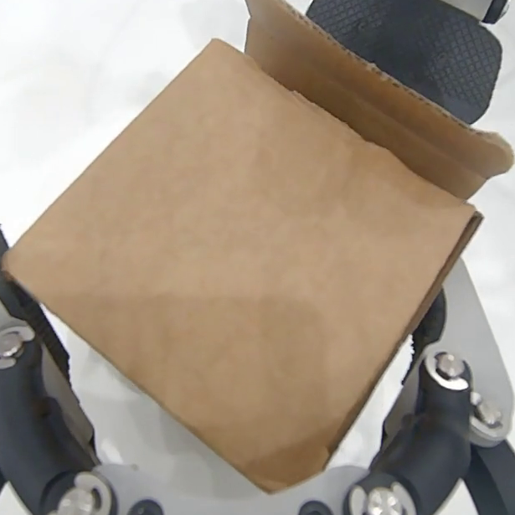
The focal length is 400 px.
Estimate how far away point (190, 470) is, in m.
0.144
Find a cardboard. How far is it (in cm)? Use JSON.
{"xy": [258, 241], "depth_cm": 9.5}
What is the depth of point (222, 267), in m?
0.092
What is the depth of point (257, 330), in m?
0.088
